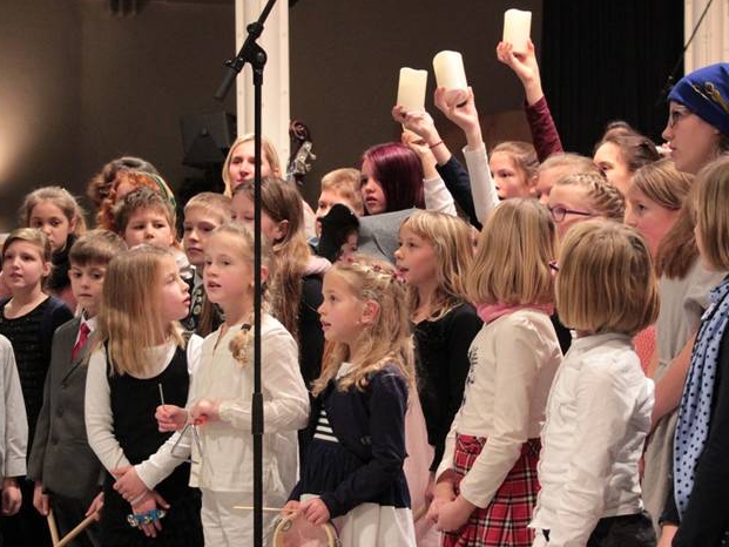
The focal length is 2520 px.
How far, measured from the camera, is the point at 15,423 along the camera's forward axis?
7606mm

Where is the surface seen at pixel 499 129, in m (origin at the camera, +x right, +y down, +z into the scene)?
(0.86, -0.91, 15.97)

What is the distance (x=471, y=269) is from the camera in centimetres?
588

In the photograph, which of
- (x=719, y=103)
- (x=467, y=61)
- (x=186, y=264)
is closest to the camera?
(x=719, y=103)

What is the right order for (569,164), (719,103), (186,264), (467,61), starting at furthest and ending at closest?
(467,61) → (186,264) → (569,164) → (719,103)

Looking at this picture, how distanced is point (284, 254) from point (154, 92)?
12605mm

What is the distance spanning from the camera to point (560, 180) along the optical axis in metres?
6.28

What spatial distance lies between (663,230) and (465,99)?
1.41 metres

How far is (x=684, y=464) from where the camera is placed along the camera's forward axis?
4337 mm

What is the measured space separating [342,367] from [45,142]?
1346 cm

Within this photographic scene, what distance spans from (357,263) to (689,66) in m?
5.75

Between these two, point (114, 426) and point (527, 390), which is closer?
point (527, 390)

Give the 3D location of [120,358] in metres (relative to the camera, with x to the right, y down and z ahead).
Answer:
(-0.67, 0.23, 6.94)

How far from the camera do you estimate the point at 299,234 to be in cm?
719

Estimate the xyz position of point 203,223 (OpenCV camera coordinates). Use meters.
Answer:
(-0.49, -0.15, 7.64)

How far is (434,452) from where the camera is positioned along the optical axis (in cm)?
655

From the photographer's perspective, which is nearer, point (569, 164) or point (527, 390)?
point (527, 390)

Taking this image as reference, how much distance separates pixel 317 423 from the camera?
21.3ft

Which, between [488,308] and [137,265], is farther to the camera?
[137,265]

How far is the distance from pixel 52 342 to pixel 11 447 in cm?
39

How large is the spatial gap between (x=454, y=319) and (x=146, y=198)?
6.09ft

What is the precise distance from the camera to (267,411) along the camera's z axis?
632cm

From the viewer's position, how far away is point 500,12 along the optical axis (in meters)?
16.8
